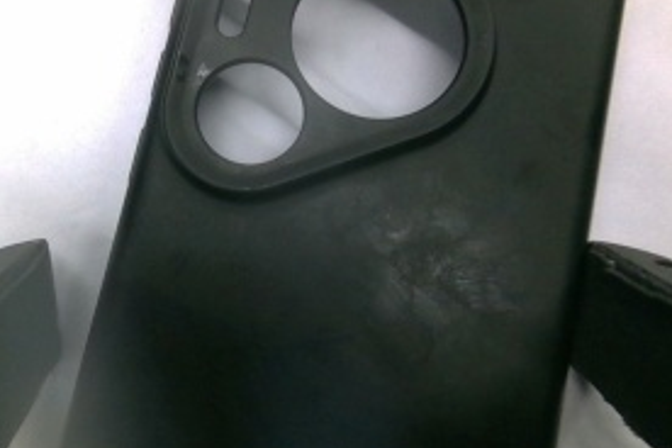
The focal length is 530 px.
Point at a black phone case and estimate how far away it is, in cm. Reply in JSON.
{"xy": [325, 366], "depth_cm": 7.6}
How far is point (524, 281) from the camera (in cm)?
7.7
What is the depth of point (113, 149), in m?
0.100
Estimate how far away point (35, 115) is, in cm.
10.0
